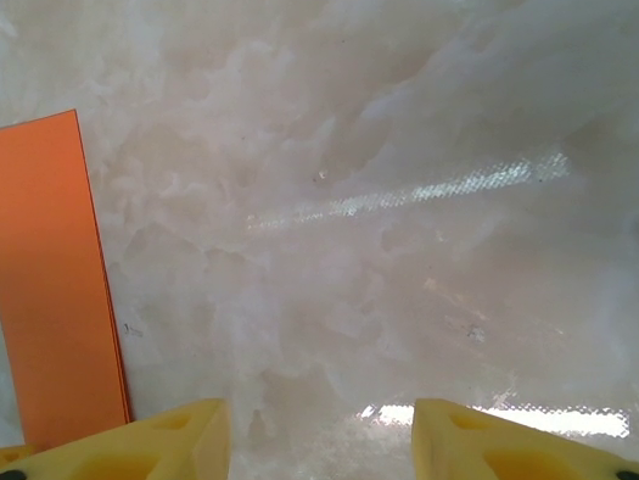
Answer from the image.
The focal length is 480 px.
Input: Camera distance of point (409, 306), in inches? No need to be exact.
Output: 6 inches
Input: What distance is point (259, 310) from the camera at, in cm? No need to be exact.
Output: 17 centimetres
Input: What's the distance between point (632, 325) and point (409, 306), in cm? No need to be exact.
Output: 6 centimetres
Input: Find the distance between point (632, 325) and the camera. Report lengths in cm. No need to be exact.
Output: 12 centimetres
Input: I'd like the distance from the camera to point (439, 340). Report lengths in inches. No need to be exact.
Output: 6 inches
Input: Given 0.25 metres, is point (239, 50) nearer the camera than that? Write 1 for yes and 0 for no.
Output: 1
